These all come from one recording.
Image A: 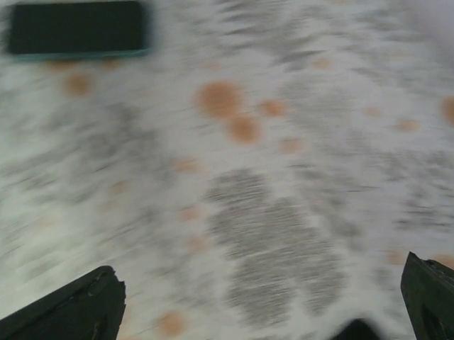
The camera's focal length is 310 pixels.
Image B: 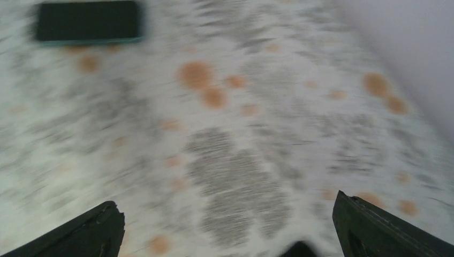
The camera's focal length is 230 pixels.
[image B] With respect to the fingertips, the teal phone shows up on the left side of the frame.
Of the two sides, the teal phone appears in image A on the left.
